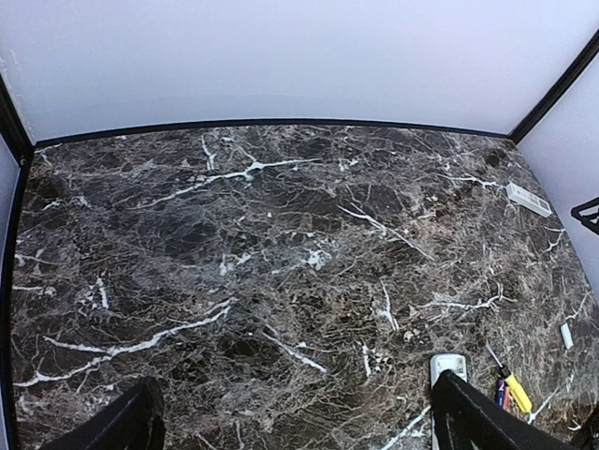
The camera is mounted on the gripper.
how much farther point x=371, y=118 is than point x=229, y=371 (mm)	283
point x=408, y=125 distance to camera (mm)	632
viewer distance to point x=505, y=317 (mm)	435
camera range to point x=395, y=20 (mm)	411
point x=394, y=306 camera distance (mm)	402
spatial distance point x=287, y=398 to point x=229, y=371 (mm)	70
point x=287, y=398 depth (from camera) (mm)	315
